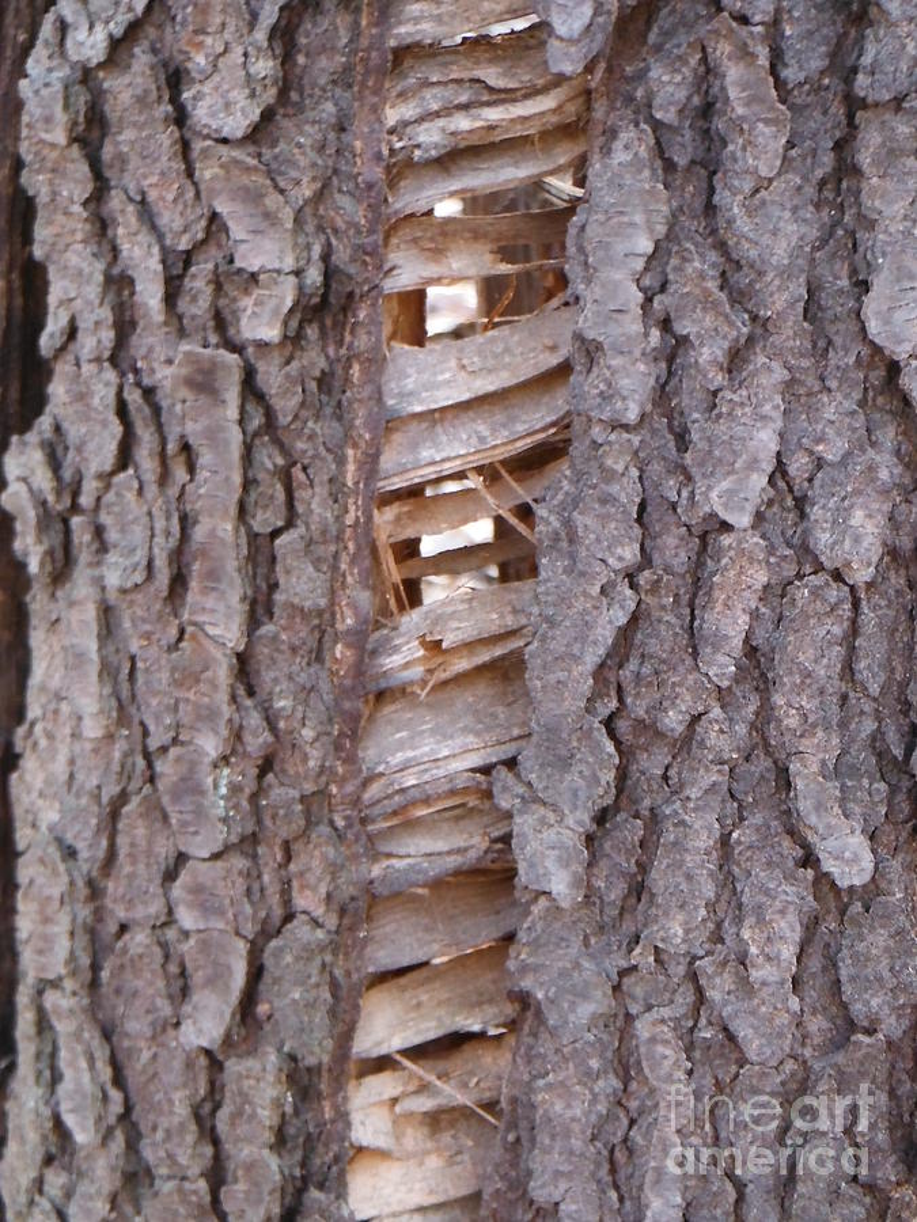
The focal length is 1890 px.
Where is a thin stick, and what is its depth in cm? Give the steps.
Location: (443, 1086)
Endpoints: (390, 1052), (499, 1124)
Size in pixels = sqrt((499 - 390)^2 + (1124 - 1052)^2) = 131 px
True size: about 4.2 cm
Depth = focal length * true size / size in pixels = 1890 * 4.2 / 131 = 60.6 cm
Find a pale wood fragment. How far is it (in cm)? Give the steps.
Location: (484, 169)
Endpoints: (389, 197), (584, 139)
Size in pixels = sqrt((584 - 389)^2 + (197 - 139)^2) = 203 px
True size: about 6.3 cm
Depth = focal length * true size / size in pixels = 1890 * 6.3 / 203 = 58.7 cm
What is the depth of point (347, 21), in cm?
57.3
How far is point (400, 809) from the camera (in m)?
0.603
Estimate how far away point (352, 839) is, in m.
0.601
